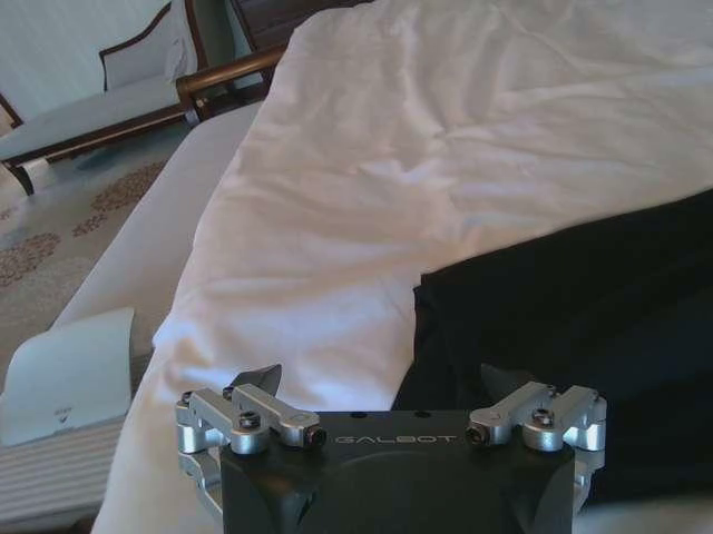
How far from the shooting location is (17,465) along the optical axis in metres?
0.538

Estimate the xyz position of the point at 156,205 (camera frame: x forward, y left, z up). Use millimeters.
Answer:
(1078, 499, 168)

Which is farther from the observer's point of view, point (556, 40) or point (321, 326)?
point (556, 40)

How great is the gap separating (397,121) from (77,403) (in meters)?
0.555

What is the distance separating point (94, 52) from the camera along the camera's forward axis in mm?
3166

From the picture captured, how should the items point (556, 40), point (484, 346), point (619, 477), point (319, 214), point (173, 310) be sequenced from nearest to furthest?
1. point (619, 477)
2. point (484, 346)
3. point (173, 310)
4. point (319, 214)
5. point (556, 40)

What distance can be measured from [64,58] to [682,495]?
411.5 centimetres

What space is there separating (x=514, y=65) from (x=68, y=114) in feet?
10.963

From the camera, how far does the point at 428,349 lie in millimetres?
277

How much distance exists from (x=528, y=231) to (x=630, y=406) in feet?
0.518

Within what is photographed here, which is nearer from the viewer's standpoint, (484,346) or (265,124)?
(484,346)

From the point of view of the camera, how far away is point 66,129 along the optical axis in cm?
281.2

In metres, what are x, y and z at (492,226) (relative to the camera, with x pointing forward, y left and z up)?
(0.358, -0.109, 0.038)

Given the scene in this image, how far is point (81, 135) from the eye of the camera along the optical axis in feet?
9.284

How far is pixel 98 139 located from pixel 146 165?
394mm

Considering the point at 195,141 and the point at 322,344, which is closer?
the point at 322,344

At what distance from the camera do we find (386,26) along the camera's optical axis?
3.470 ft

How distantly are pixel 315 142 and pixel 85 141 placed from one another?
9.741 feet

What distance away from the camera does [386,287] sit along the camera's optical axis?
33.6cm

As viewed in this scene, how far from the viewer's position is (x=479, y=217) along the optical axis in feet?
1.216

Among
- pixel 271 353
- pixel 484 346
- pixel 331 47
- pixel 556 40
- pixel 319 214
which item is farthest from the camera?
pixel 331 47

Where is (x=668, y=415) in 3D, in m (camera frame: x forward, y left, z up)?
(0.211, -0.149, -0.069)

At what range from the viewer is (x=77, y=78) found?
3.263m
